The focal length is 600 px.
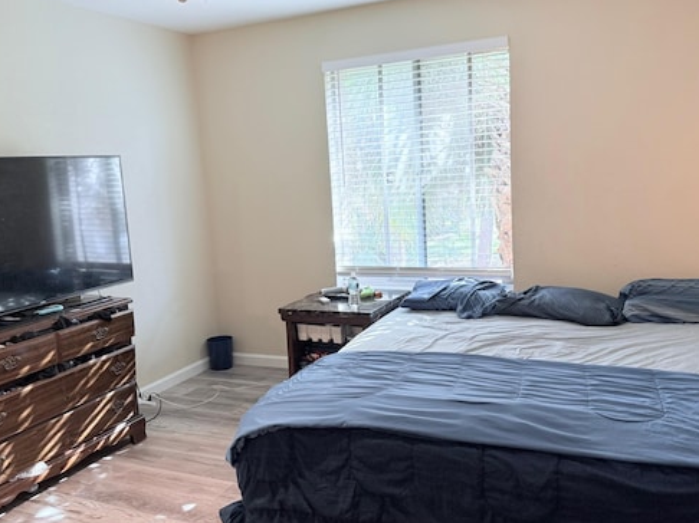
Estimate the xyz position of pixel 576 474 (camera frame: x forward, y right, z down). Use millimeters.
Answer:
(1758, 654, 617)

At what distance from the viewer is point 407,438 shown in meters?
1.96

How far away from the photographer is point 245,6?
12.5ft

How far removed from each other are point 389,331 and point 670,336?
4.39ft

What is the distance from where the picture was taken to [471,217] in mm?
3928

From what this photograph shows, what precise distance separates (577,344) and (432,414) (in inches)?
44.0

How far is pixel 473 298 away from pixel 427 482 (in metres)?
1.67

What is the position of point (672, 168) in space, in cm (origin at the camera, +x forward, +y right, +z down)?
(340, 181, -52)

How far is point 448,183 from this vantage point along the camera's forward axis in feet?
13.0

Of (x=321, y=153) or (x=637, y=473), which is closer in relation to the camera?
(x=637, y=473)

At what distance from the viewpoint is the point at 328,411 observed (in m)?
2.13

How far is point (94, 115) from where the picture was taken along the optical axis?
3740mm

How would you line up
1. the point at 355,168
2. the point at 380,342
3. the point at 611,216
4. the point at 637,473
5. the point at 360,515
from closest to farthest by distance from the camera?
the point at 637,473 → the point at 360,515 → the point at 380,342 → the point at 611,216 → the point at 355,168

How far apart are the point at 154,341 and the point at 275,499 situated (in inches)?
92.1

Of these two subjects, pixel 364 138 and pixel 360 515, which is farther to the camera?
pixel 364 138

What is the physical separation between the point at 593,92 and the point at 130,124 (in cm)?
295

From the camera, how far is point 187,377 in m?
4.53

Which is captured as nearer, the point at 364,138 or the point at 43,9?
the point at 43,9

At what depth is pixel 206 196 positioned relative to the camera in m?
4.74

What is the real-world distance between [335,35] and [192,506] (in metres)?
3.08

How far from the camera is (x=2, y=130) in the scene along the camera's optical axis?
3.16m

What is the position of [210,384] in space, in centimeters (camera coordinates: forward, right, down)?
(439, -102, 90)

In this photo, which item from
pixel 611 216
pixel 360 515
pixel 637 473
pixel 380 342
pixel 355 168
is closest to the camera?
pixel 637 473
